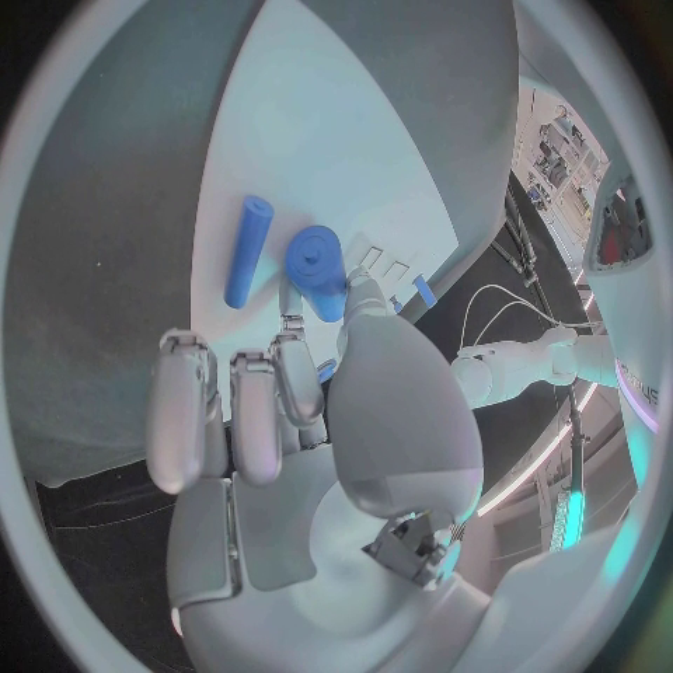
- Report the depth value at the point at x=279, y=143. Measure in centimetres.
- 6.2 centimetres.
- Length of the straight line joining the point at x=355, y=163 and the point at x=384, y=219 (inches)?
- 2.3 inches.
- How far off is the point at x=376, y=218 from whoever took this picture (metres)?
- 0.130 metres.
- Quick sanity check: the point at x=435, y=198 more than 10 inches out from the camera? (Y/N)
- N.
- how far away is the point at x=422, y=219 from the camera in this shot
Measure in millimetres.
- 165 millimetres.
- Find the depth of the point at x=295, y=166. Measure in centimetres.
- 7.3 centimetres.
